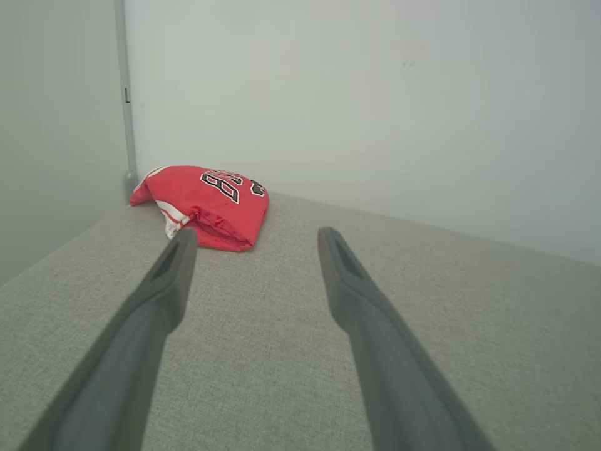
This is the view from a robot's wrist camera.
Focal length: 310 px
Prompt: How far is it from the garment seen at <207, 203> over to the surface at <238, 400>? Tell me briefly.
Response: ~24.1 centimetres

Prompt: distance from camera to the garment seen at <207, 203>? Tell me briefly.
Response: About 38.6 centimetres from the camera.

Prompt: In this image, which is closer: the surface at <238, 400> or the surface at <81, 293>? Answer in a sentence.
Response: The surface at <238, 400> is the nearer one.

